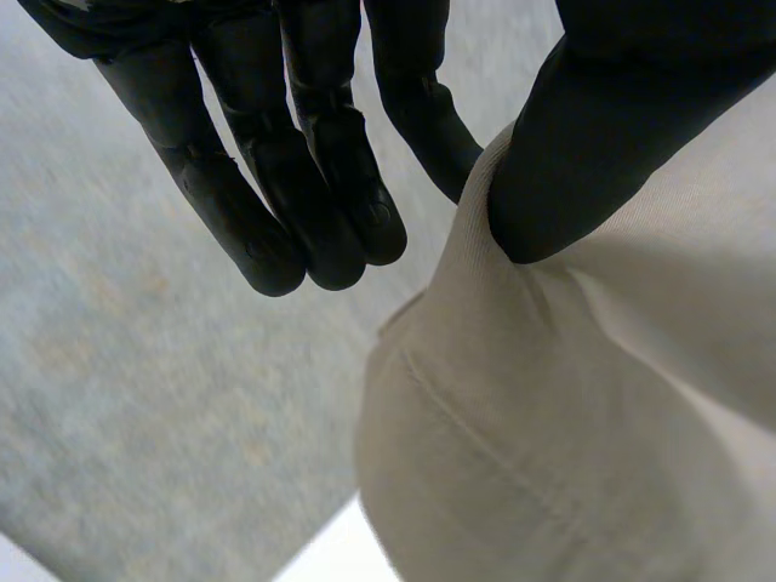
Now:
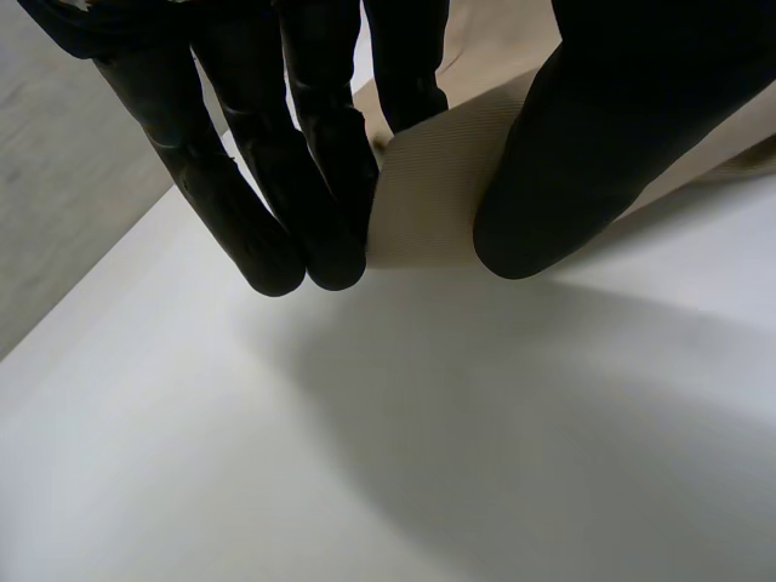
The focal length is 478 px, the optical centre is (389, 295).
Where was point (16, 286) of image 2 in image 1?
[326, 492]
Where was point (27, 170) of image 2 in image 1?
[345, 419]
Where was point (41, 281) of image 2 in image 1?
[340, 490]
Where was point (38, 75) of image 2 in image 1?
[361, 363]
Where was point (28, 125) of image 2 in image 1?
[351, 392]
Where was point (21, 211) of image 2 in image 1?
[338, 444]
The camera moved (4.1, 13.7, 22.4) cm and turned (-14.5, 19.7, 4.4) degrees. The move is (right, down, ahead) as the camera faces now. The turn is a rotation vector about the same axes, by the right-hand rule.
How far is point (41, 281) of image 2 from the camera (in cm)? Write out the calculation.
Same point in image 1: (340, 490)
Lens distortion: small
Without the rotation = (340, 490) rotated by (14.5, -19.7, -4.4) degrees = (182, 380)
Shift in x = 182 - 41 = 141 px
Pixels from centre = 182 - 389 = -207 px
Depth = (focal length * move right - pixels from centre * move ahead) / shift = (478 * 4.1 - (-207) * 22.4) / 141 = (1959.8 - (-4636.8)) / 141 = 6596.6 / 141 = 46.8 cm
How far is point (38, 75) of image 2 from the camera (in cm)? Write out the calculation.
Same point in image 1: (361, 363)
Lens distortion: small
Without the rotation = (361, 363) rotated by (14.5, -19.7, -4.4) degrees = (186, 250)
Shift in y = 250 - 75 = 175 px
Pixels from centre = 250 - 295 = -45 px
Depth = (focal length * move down - pixels from centre * move ahead) / shift = (478 * 13.7 - (-45) * 22.4) / 175 = (6548.6 - (-1008)) / 175 = 7556.6 / 175 = 43.2 cm
